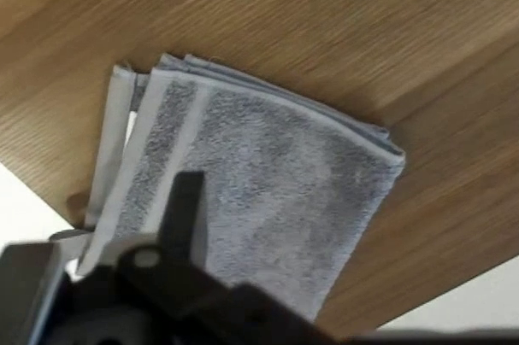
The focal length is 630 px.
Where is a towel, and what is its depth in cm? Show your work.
Pixel: (272, 184)
Endpoints: (98, 156), (374, 212)
Size in pixels = sqrt((374 - 98)^2 + (212 - 156)^2) = 282 px
True size ≈ 17.7 cm
Depth = focal length * true size / size in pixels = 630 * 17.7 / 282 = 39.5 cm
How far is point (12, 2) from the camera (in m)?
0.353
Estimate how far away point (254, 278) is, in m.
0.417
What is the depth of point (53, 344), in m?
0.102
